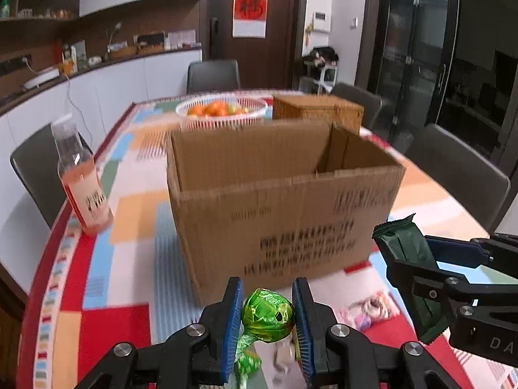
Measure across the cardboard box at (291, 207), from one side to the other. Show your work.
Physical span ~ 20.2 cm
Opposite edges: (273, 120), (306, 278)
Span in pixels = sqrt((306 - 273)**2 + (278 - 120)**2) = 161 px
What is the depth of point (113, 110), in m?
1.586
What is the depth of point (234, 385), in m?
0.200
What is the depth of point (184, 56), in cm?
152.2
